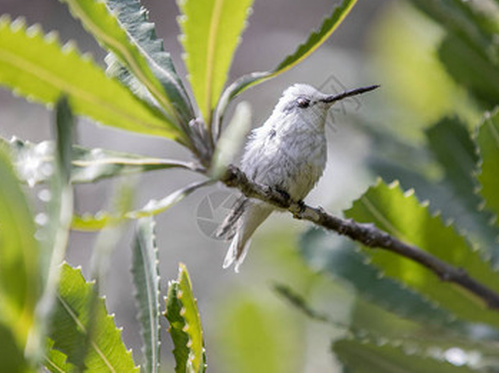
**distance from camera to the perched bird at pixel (282,160) (cm)? Just the number.**
48.4

**what depth is pixel (230,9) at
Use cm. Just the number.**
40.9

**Pixel (483,59) further away than pixel (299,129)? Answer yes or no.**
Yes.

**Tell me the distance from the viewpoint to pixel (312,110). Use cm. Just the number.**
48.7

